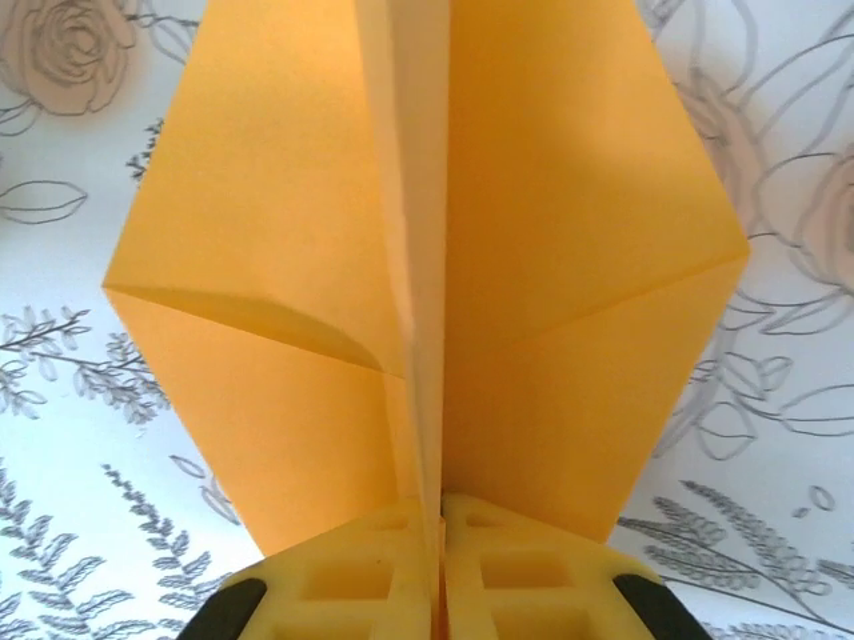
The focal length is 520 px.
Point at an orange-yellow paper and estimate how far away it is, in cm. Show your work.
Location: (431, 252)
Opposite edges: (107, 276), (735, 276)
Size in pixels = 735 − 107 = 628 px
Actual size ≈ 9.7 cm
Distance from the camera = focal length × actual size / size in pixels = 520 × 9.7 / 628 = 8.0 cm
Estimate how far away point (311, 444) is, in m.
0.09
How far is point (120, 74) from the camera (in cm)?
9.7
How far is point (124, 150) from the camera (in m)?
0.10
